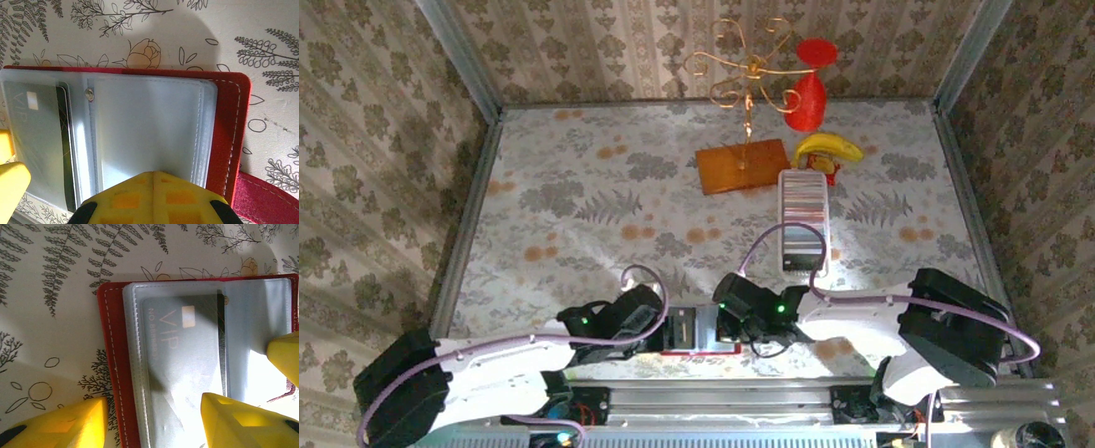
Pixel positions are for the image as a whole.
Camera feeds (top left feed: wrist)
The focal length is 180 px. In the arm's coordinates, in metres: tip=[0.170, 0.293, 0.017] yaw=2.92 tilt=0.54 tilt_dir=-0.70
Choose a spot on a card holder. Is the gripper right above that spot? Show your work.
Card holder: at (229, 140)
Where the gripper would land: (158, 175)
Error right in the image ~ 0.035 m
Error up in the image ~ 0.028 m
Image right, in the arm's axes = (cos(yaw), sin(yaw)) = (cos(2.92), sin(2.92)) = (-0.976, 0.220)
Image up, in the arm's axes = (-sin(yaw), cos(yaw)) = (-0.220, -0.976)
Move = error right * image right + error up * image up = 0.035 * (-0.976, 0.220) + 0.028 * (-0.220, -0.976) = (-0.040, -0.020) m
Target = tip + move = (0.170, 0.293) + (-0.040, -0.020) = (0.130, 0.273) m
Length of the move = sqrt((-0.040)**2 + (-0.020)**2) = 0.045 m
Lined up (within 0.02 m)? 0.045 >= 0.02, so no
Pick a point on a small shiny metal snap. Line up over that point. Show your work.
Small shiny metal snap: at (88, 95)
Where the gripper would land: (158, 175)
Error right in the image ~ -0.036 m
Error up in the image ~ 0.044 m
Image right, in the arm's axes = (cos(yaw), sin(yaw)) = (cos(2.92), sin(2.92)) = (-0.976, 0.220)
Image up, in the arm's axes = (-sin(yaw), cos(yaw)) = (-0.220, -0.976)
Move = error right * image right + error up * image up = -0.036 * (-0.976, 0.220) + 0.044 * (-0.220, -0.976) = (0.025, -0.051) m
Target = tip + move = (0.170, 0.293) + (0.025, -0.051) = (0.195, 0.242) m
Length of the move = sqrt(0.025**2 + (-0.051)**2) = 0.057 m
Lined up already (within 0.02 m)? 0.057 >= 0.02, so no
